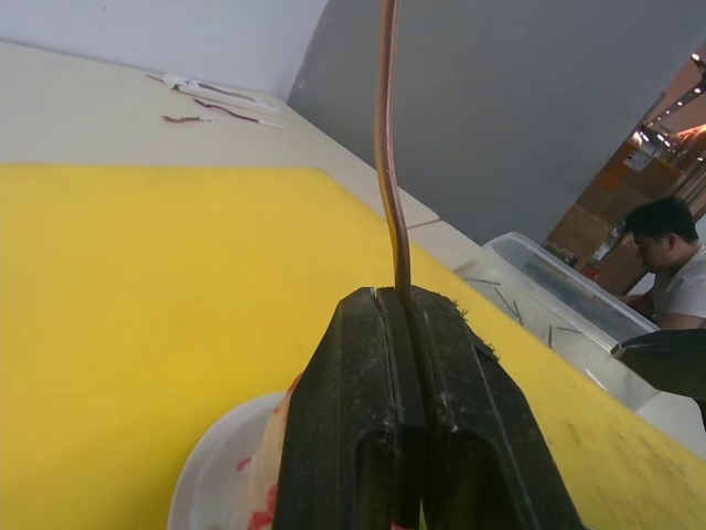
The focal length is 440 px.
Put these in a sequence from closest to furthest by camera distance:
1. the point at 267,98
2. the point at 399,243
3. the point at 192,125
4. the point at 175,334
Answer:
1. the point at 399,243
2. the point at 175,334
3. the point at 192,125
4. the point at 267,98

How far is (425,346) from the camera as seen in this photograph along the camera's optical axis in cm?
6.7

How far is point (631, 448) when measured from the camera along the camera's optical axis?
0.338 meters

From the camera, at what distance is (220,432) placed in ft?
0.570

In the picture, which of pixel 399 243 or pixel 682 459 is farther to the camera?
pixel 682 459

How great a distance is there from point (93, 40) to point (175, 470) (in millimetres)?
546

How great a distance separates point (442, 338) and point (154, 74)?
2.114ft

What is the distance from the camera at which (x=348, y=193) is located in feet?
1.676

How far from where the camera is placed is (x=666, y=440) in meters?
0.375

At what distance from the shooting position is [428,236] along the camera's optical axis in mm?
554

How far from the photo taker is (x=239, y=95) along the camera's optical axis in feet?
2.247

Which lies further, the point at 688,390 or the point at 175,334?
the point at 175,334

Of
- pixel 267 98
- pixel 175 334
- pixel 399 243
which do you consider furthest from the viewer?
pixel 267 98

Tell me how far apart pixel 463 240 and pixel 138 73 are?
1.573ft

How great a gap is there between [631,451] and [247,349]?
304 millimetres

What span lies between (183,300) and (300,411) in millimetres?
203

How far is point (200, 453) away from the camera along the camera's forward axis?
0.163 metres

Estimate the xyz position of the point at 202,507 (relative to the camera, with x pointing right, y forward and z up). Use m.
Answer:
(-0.052, 0.146, -0.082)

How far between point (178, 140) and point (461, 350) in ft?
1.479

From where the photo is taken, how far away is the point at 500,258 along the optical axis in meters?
0.450

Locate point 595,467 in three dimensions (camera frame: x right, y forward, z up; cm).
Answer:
(16.1, 29.7, -13.8)

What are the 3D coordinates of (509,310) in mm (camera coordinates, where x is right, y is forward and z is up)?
(153, 444, -47)
